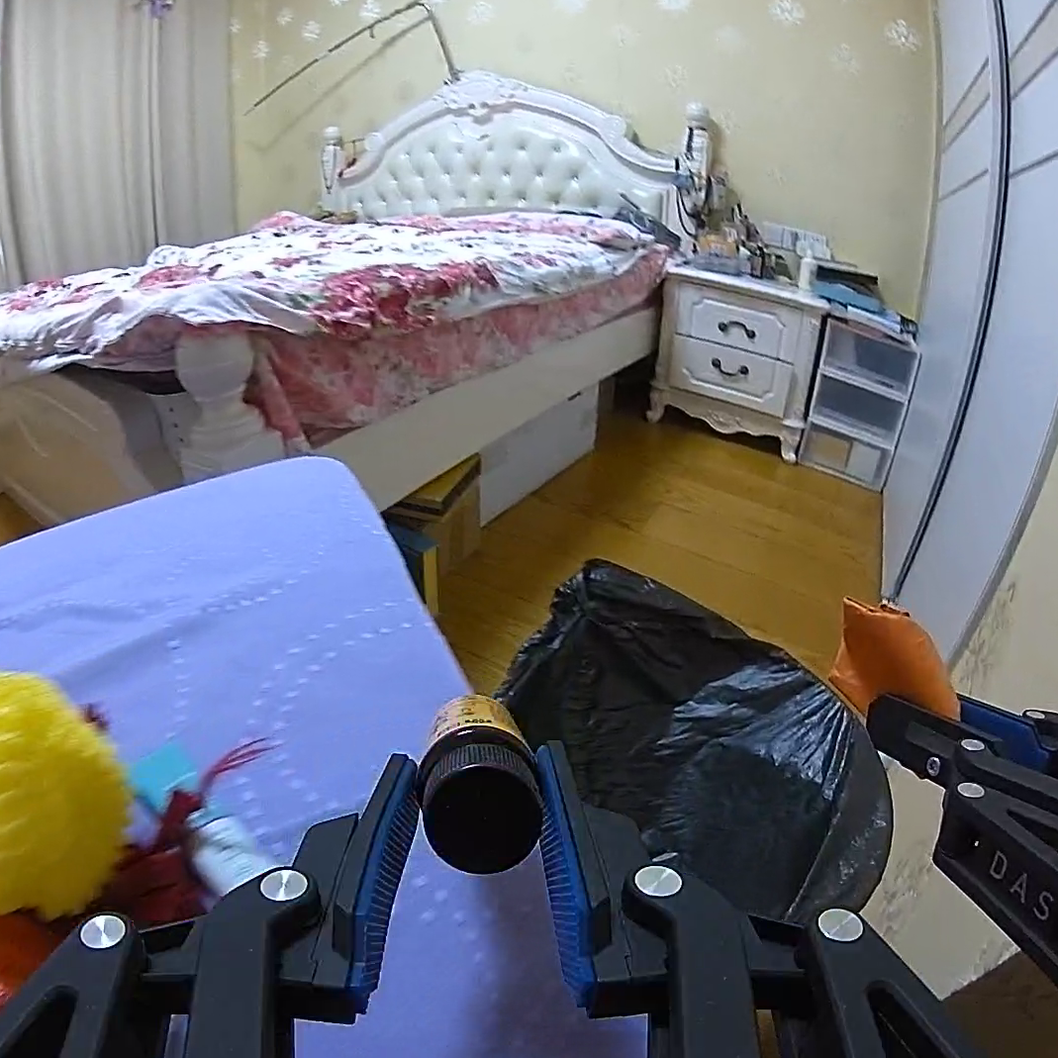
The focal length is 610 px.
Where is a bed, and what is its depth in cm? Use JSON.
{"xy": [369, 289], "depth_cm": 75.5}
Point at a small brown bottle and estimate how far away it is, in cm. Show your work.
Pixel: (479, 794)
Endpoints: (419, 798), (535, 772)
Span in pixels = sqrt((535 - 419)^2 + (798 - 772)^2) = 119 px
Real span: about 2.0 cm
Depth = focal length * real span / span in pixels = 610 * 2.0 / 119 = 10.3 cm
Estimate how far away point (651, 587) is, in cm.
43.9
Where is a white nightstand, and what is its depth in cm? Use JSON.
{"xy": [741, 348], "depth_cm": 160.5}
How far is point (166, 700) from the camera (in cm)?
21.0
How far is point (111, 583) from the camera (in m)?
0.268
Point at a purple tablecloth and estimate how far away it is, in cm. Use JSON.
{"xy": [149, 628], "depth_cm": 24.0}
